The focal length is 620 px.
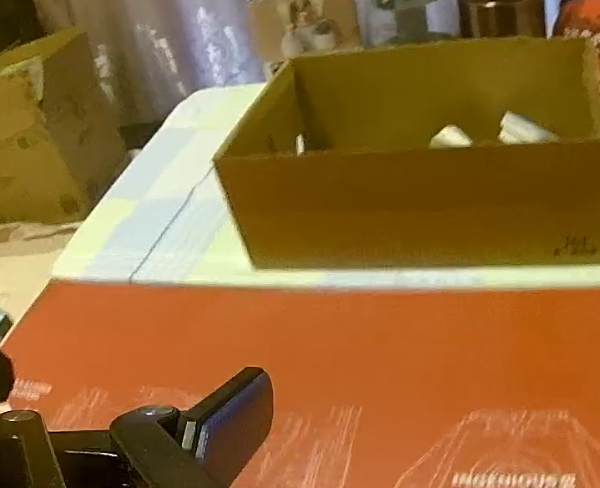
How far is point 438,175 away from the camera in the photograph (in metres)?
0.469

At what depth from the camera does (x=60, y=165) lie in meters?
1.344

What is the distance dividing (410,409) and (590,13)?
0.528m

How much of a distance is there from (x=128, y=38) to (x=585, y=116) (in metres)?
1.642

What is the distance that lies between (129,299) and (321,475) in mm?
302

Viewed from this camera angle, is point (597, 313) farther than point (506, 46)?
No

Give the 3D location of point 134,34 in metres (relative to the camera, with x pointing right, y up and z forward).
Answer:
(-0.555, 0.654, 1.885)

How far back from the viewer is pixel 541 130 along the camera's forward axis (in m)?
0.580

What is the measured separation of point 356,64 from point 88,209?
0.966 metres

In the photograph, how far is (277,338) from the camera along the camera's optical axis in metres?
0.527

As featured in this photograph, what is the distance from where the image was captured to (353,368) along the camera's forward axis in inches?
18.82

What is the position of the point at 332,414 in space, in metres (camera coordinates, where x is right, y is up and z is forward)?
(0.021, -0.124, 0.448)

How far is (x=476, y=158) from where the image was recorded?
449 millimetres

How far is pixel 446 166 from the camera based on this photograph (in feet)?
1.512

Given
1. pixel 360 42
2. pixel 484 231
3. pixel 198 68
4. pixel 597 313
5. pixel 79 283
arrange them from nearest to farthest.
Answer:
pixel 597 313
pixel 484 231
pixel 79 283
pixel 360 42
pixel 198 68

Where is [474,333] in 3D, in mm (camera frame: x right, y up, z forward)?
(134, -71, 469)

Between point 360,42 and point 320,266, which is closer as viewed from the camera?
point 320,266

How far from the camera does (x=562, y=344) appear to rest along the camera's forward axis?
43.4 centimetres

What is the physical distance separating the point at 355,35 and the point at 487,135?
21.4cm

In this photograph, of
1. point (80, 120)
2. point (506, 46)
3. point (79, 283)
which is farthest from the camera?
point (80, 120)

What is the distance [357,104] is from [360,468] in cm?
41.7

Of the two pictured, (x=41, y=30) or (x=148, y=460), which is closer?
(x=148, y=460)

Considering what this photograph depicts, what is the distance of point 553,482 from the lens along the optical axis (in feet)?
1.146
